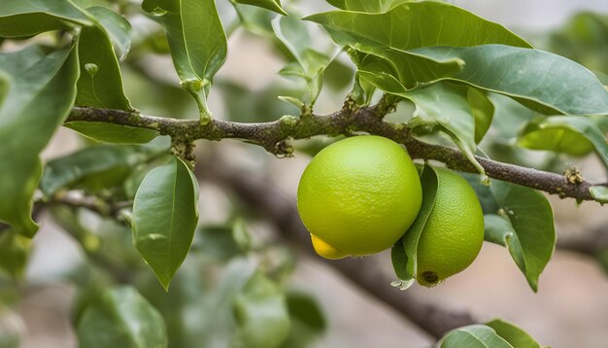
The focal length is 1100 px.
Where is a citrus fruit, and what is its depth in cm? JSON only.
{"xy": [358, 196], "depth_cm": 47.9}
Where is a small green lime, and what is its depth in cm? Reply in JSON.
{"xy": [450, 230], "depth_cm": 49.5}
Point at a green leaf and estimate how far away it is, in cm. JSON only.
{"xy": [165, 218], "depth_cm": 49.8}
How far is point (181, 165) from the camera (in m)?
0.510
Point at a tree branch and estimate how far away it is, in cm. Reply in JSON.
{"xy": [334, 128], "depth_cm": 52.0}
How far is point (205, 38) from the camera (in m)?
0.516
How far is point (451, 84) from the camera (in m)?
0.502
